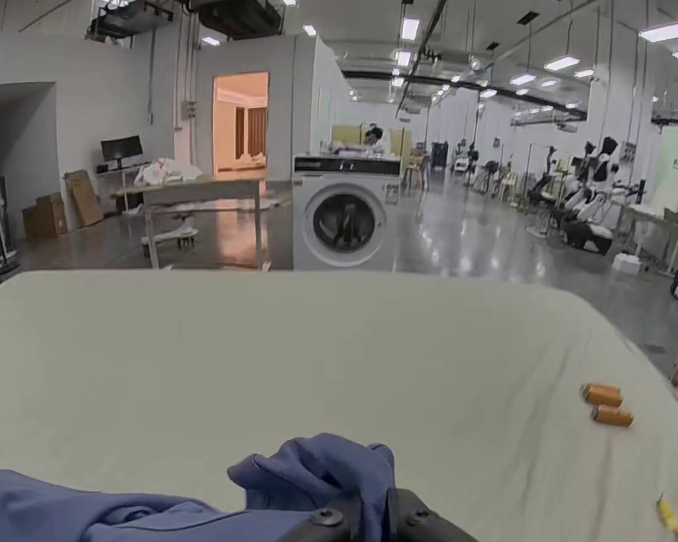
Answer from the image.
[INFO] the surface at <100, 325>/the surface at <654, 318> farther from lens: the surface at <654, 318>
[INFO] depth to the surface at <601, 240>: 12ft
[INFO] sensor-to-surface at <335, 175> distance: 6ft
